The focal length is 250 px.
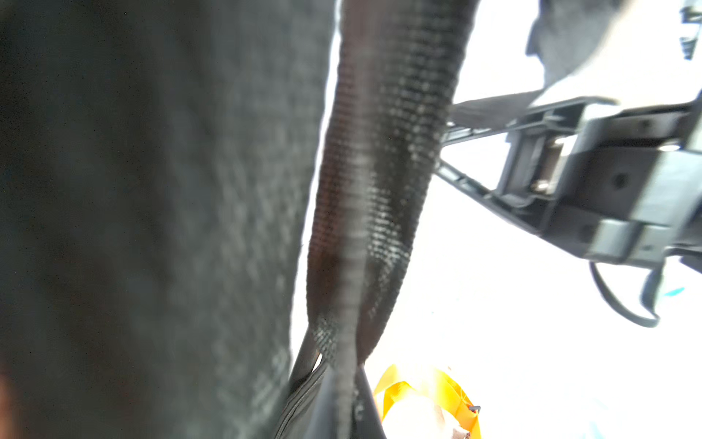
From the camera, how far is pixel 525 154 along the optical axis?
13.6cm

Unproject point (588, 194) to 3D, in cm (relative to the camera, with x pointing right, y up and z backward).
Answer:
(11.8, 1.3, -11.9)

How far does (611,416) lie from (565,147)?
0.572 m

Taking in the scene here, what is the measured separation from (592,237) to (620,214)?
0.015m

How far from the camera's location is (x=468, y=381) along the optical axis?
1.453 ft

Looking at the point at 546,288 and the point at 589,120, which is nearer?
the point at 589,120

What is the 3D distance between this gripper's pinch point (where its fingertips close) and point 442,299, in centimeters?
50.6

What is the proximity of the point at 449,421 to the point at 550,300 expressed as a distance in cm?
25.3

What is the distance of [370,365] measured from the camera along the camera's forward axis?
1.312 feet

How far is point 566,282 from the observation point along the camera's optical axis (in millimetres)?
399

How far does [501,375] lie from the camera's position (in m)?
0.515

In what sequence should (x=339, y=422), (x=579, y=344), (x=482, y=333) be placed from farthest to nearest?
(x=482, y=333), (x=579, y=344), (x=339, y=422)

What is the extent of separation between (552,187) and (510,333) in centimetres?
46.7

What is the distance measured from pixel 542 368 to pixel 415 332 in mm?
239

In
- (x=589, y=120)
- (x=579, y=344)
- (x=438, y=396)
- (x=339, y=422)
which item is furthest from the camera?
(x=579, y=344)

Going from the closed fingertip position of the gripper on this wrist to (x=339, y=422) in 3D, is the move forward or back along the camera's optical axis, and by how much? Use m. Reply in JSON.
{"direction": "back", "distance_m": 0.033}

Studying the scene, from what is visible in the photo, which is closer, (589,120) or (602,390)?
(589,120)

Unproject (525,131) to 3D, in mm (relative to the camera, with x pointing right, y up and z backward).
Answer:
(94, 45, -128)

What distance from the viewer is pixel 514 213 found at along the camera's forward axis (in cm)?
13.3

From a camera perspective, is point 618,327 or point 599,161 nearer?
point 599,161

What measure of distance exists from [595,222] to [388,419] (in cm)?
36.6

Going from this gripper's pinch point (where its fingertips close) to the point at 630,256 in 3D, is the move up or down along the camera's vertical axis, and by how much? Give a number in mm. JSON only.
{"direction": "up", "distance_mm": 37}

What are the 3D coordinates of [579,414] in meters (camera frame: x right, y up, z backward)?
(0.427, -0.326, -0.447)

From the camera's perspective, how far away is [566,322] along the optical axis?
41.6 cm

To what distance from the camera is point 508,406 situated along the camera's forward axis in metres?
0.432

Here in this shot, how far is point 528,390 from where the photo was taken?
19.31 inches

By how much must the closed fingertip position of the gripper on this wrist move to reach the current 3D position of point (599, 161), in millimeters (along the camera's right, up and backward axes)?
(119, 78, -20)
